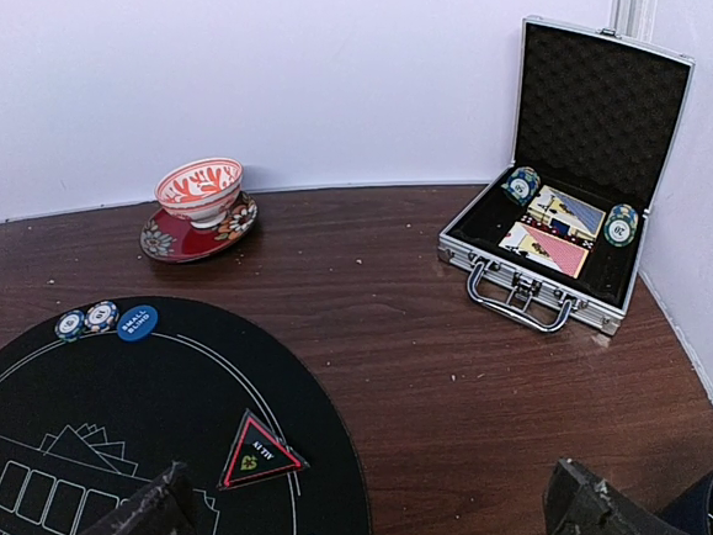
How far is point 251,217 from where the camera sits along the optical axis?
1.664 ft

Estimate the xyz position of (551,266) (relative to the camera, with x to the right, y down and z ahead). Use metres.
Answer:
(0.193, -0.001, 0.385)

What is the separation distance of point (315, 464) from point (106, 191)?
57.4 centimetres

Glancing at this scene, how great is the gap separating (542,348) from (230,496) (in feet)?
0.943

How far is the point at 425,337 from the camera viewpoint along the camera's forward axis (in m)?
0.368

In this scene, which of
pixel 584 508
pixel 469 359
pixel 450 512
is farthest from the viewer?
pixel 469 359

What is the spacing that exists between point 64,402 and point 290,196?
385mm

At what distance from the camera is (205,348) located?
0.367 metres

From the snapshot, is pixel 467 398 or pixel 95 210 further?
pixel 95 210

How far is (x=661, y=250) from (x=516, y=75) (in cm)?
30.2

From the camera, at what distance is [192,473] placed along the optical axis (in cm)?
27.2

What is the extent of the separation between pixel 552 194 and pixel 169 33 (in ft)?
1.785

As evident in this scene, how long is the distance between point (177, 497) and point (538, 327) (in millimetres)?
346

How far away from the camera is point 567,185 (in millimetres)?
496

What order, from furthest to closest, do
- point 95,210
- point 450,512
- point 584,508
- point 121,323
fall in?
point 95,210 → point 121,323 → point 450,512 → point 584,508

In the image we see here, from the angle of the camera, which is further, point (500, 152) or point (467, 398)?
point (500, 152)

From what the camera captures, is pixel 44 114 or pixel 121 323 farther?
pixel 44 114

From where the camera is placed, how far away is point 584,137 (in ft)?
1.480

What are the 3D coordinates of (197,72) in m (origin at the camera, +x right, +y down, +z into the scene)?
(-0.216, -0.263, 0.495)

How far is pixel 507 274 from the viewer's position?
39.2cm

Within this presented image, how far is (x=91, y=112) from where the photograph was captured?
0.519m

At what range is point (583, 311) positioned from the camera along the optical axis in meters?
0.354

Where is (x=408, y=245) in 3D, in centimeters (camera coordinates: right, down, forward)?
(5.8, -2.4, 47.0)
